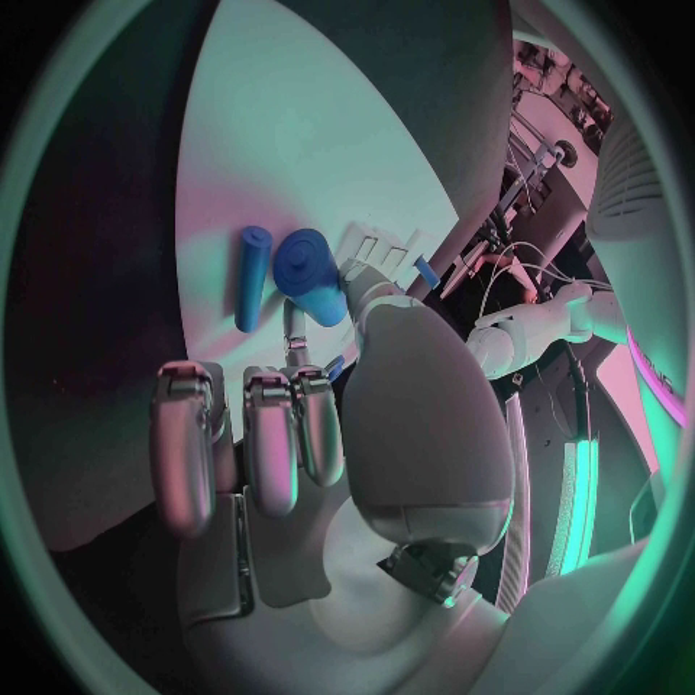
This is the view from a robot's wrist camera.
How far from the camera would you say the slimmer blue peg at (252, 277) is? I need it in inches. 3.3in.
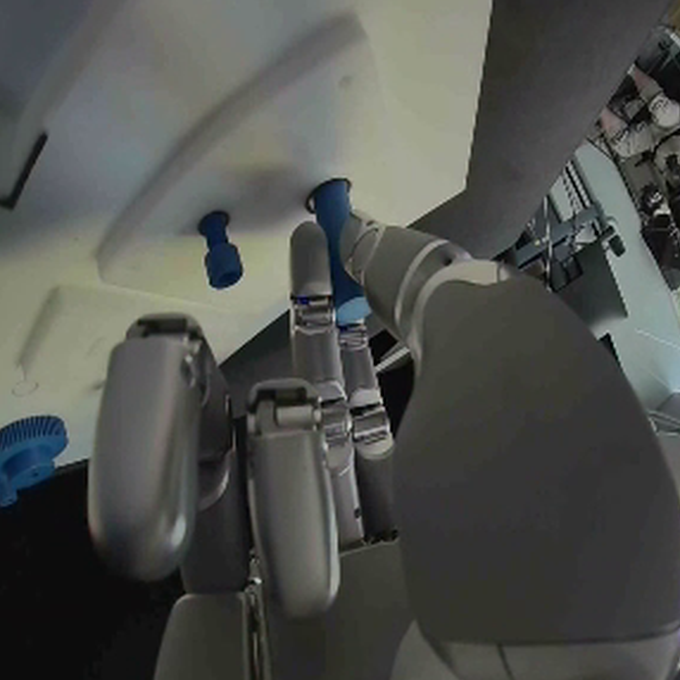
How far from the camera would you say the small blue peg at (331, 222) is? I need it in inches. 5.1in.
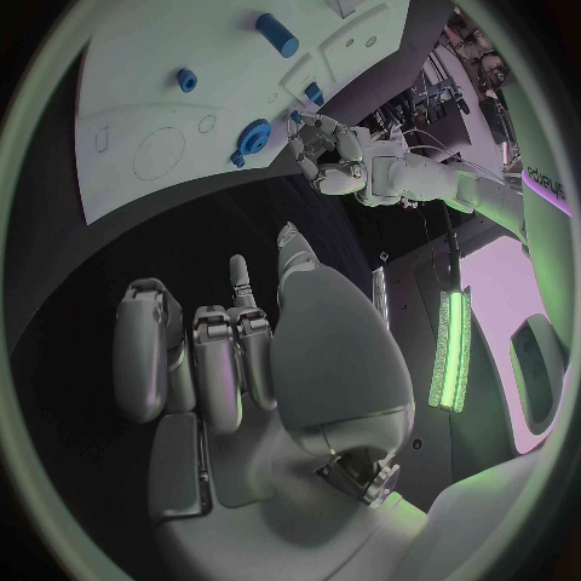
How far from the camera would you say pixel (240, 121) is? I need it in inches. 6.8in.
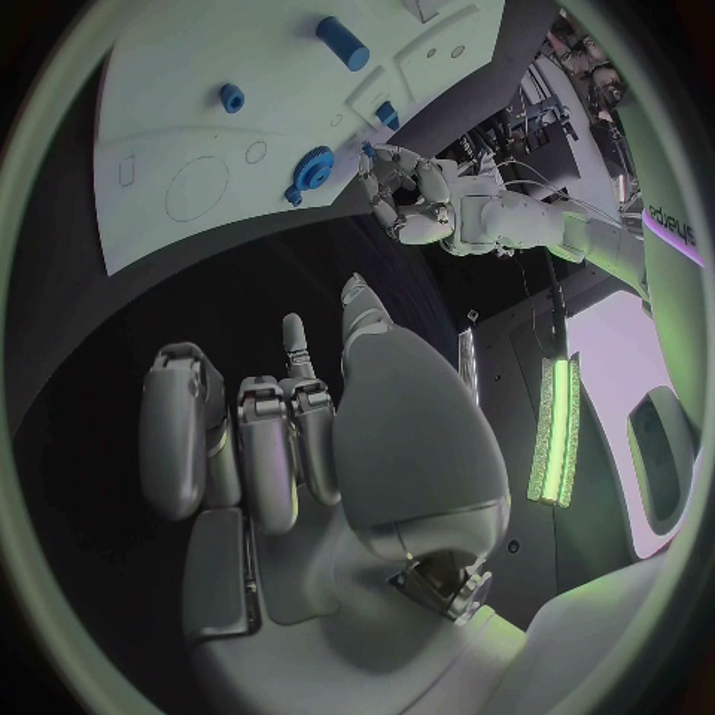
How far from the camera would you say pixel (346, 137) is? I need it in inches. 8.2in.
